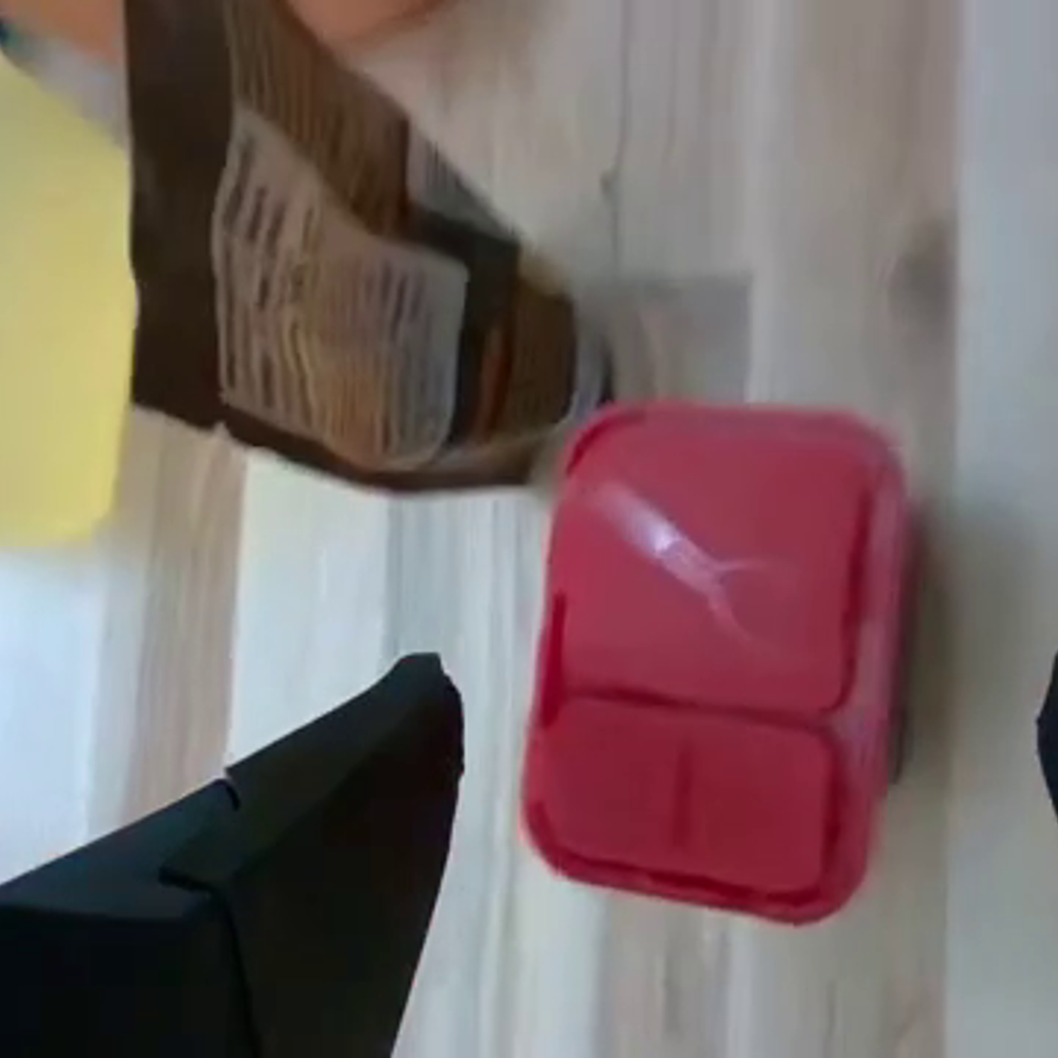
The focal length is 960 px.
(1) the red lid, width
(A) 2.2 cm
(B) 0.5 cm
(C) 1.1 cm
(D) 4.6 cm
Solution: (D)
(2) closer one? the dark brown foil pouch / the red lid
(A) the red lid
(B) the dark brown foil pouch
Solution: (A)
